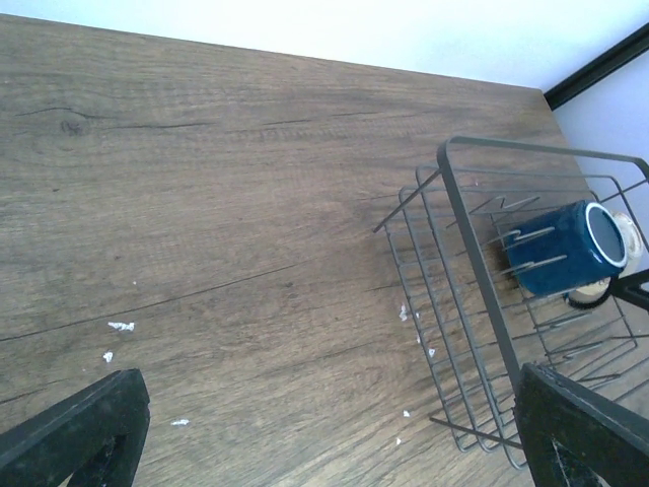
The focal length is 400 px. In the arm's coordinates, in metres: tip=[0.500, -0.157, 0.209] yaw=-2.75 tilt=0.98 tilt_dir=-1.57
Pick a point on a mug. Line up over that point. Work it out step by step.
Mug: pixel (571, 248)
Going straight down, the gripper lands at: (177, 417)
Offset right in the picture ≈ 0.336 m
Offset up in the picture ≈ 0.157 m
Picture right, in the arm's axes = (cos(yaw), sin(yaw)) = (cos(-2.75), sin(-2.75)) = (-0.924, -0.382)
Picture up, in the arm's axes = (-sin(yaw), cos(yaw)) = (0.382, -0.924)
Move = offset right · picture right + offset up · picture up = 0.336 · (-0.924, -0.382) + 0.157 · (0.382, -0.924) = (-0.250, -0.273) m
Goal = tip + move = (0.500, -0.157) + (-0.250, -0.273) = (0.250, -0.430) m
Distance to move = √((-0.250)² + (-0.273)²) = 0.370 m
Lined up already (within 0.02 m)? 0.370 ≥ 0.02, so no
